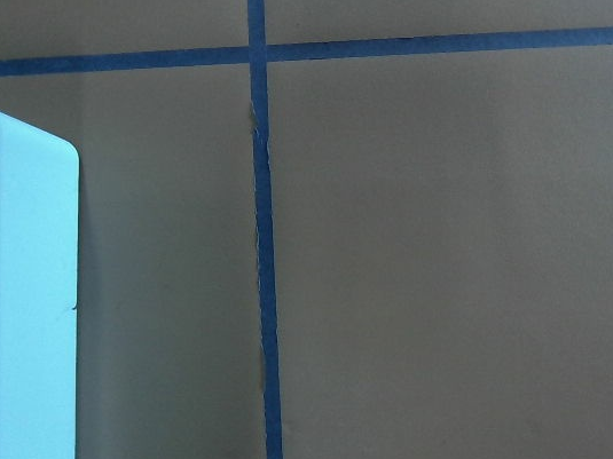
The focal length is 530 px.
**Depth to point (132, 235), please. Use cm. Round it.**
33 cm from the camera.

**Depth to point (488, 315), please. Use cm. Round it.**
32 cm from the camera.

**Depth to point (452, 68), please. Use cm. Round it.**
32 cm from the camera.

**Depth to point (123, 118), please. Use cm. Round it.**
33 cm from the camera.

**Depth to point (71, 451), please. Use cm. Round it.**
31 cm from the camera.

